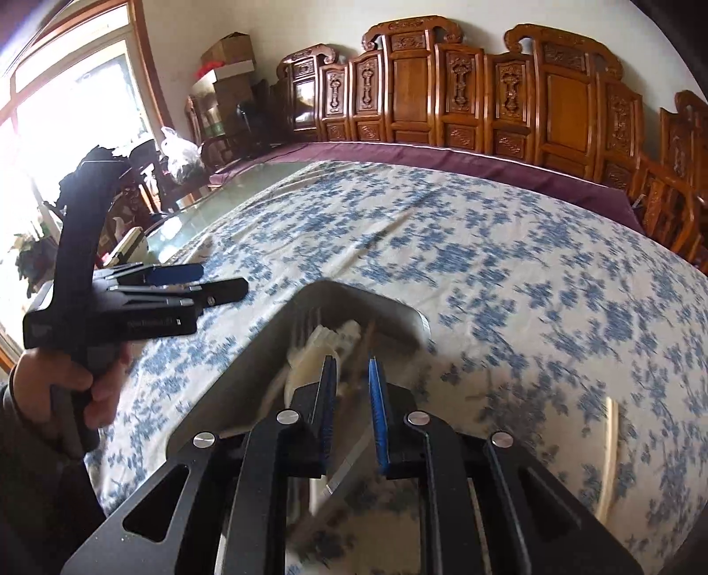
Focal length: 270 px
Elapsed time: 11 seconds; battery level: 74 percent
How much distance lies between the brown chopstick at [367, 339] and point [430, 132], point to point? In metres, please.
approx 1.167 meters
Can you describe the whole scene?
A gripper reaches over a surface covered with a floral cloth, where a grey tray holds some utensils. On the left, a hand holds another black gripper near a bright window. Carved wooden furniture stands against the wall in the background.
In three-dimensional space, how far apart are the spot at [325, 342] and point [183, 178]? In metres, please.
Around 1.786 meters.
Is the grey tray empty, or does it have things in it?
The grey tray has things in it, including a fork.
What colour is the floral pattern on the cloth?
The floral pattern is blue.
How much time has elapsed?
The elapsed time is 11 seconds.
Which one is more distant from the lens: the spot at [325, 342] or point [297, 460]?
The spot at [325, 342] is further away.
